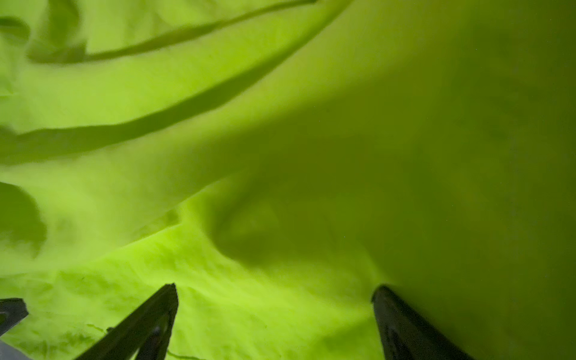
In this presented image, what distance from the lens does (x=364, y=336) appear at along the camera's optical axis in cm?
11.1

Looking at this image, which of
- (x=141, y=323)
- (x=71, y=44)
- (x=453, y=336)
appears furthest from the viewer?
(x=71, y=44)

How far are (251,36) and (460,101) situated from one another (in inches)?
3.85

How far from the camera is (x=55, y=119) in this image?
12.5cm

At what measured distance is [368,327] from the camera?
11.0 cm

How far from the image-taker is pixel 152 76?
0.108 meters

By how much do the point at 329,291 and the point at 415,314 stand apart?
4.3 cm

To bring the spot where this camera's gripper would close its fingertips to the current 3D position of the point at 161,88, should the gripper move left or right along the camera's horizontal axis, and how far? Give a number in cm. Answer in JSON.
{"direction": "left", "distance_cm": 6.2}

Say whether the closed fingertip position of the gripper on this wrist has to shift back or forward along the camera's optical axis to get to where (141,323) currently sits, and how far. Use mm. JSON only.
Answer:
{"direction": "back", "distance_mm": 24}

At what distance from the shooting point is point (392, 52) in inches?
3.51

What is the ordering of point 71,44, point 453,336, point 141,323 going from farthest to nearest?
point 71,44 > point 453,336 > point 141,323

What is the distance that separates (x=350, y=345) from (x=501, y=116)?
0.415 ft

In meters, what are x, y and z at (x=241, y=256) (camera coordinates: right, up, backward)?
(-0.021, -0.042, -0.116)

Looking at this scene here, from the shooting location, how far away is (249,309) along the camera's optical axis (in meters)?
0.130

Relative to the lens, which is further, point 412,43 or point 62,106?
point 62,106

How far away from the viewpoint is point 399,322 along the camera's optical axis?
0.075 m

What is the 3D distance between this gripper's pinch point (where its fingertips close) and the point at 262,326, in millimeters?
52

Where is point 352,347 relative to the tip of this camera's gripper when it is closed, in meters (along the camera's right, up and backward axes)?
(0.043, -0.038, -0.018)

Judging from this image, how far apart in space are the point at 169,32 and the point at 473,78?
14.4cm

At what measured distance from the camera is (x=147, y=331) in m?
0.072

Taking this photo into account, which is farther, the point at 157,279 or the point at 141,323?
the point at 157,279

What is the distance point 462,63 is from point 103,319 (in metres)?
0.281

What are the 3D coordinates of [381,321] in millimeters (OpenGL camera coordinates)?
(45, -58, -88)

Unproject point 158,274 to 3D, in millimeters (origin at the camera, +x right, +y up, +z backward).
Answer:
(-84, -63, -143)

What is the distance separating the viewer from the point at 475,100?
86 mm

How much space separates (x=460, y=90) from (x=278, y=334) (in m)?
0.155
